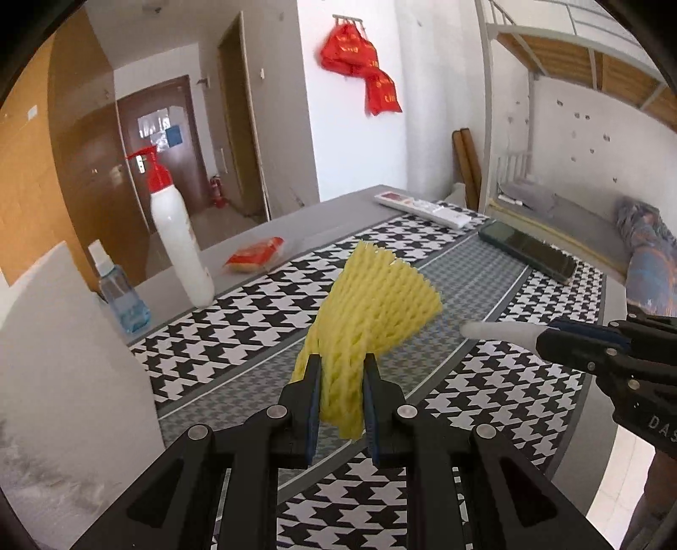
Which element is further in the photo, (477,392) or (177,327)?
(177,327)

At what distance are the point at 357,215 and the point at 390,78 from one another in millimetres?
1411

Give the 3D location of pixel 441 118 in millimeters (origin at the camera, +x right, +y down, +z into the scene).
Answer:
(789, -1370, 1574)

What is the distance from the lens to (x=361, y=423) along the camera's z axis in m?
0.105

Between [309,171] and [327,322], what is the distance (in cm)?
137.0

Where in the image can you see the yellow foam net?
[372,313]

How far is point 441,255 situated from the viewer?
327mm

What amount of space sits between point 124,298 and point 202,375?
0.507 feet

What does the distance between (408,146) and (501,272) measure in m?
1.604

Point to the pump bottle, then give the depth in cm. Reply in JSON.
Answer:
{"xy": [177, 245], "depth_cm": 23.4}

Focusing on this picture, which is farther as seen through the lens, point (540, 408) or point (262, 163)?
point (262, 163)

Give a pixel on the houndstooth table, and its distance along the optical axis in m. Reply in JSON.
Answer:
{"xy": [262, 296], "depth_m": 0.292}

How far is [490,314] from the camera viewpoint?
0.235 meters

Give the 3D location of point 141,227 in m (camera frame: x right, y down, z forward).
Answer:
(-2.327, -0.785, 2.316)

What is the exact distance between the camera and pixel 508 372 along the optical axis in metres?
0.180

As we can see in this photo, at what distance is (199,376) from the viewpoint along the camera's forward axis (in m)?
0.208

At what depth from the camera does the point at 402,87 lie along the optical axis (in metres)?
1.245

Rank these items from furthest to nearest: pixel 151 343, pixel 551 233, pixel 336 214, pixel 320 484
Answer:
pixel 551 233 → pixel 336 214 → pixel 151 343 → pixel 320 484

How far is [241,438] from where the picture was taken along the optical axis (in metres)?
0.065

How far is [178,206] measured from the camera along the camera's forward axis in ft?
0.731
